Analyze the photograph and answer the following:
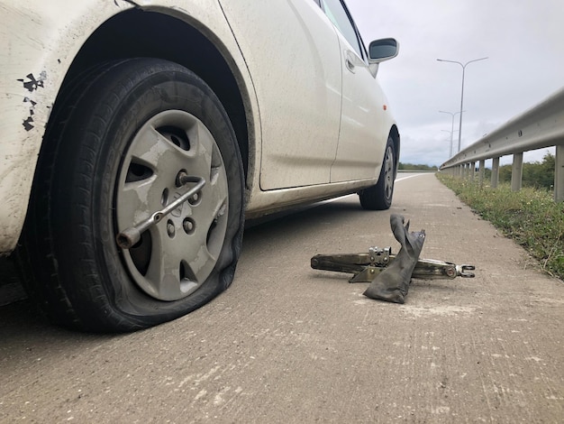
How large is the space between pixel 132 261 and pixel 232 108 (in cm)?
95

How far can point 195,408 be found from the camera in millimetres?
1113

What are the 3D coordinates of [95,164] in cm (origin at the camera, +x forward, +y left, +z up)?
(134, 52, 13)

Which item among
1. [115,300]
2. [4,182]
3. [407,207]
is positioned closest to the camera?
[4,182]

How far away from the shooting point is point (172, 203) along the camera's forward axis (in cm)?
159

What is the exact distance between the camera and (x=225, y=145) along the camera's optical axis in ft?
6.42

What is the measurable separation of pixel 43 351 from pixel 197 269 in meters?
0.58

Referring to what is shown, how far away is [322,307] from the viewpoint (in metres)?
1.86

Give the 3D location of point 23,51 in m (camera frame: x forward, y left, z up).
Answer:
(1.10, 0.58, 0.36)

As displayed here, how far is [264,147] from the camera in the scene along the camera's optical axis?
2.27 metres

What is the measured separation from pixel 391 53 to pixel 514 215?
6.24 ft

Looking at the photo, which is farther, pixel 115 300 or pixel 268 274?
pixel 268 274

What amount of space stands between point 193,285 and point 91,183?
61 cm

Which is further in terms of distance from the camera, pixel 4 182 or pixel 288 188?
pixel 288 188

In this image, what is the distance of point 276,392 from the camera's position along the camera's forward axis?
3.89 feet

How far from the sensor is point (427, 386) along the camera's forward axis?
122 cm

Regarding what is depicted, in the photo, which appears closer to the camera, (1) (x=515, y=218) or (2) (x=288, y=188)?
(2) (x=288, y=188)

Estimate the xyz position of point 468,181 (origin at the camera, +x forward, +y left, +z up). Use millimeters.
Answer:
(11094, -4276, 690)

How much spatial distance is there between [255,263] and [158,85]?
1.28 metres

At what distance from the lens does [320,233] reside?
12.2 ft

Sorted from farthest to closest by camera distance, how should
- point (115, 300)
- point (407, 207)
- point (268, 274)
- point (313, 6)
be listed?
point (407, 207) > point (313, 6) > point (268, 274) > point (115, 300)

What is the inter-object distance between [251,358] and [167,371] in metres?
0.24

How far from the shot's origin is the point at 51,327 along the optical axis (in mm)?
1583
